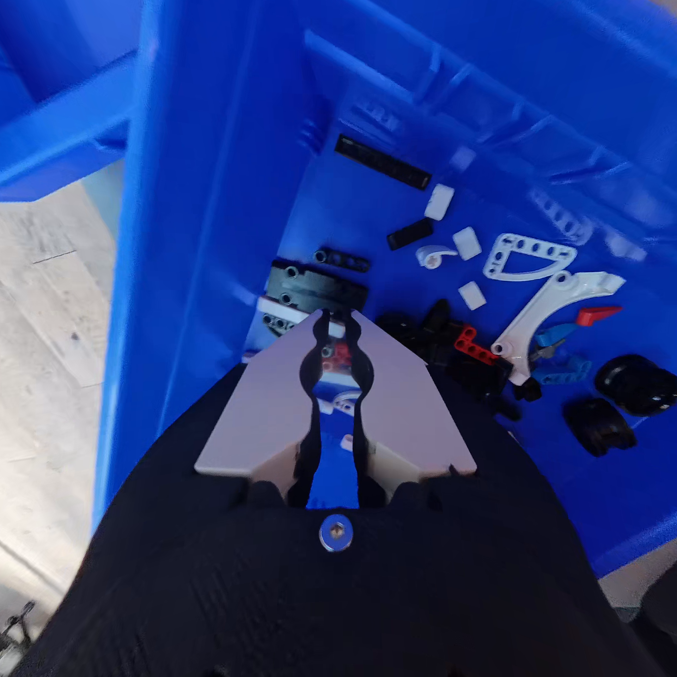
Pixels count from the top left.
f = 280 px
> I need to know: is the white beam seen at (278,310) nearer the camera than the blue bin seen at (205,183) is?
nope
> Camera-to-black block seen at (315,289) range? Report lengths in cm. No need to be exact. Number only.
16
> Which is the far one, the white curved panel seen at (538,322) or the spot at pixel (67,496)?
spot at pixel (67,496)
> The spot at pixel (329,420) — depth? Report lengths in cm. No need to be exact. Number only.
21
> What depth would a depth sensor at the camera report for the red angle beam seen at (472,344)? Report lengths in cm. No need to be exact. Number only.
17
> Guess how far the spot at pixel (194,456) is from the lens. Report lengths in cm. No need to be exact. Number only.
7
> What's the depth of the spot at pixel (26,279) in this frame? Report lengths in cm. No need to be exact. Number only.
93
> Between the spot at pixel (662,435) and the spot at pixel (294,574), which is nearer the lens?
spot at pixel (294,574)
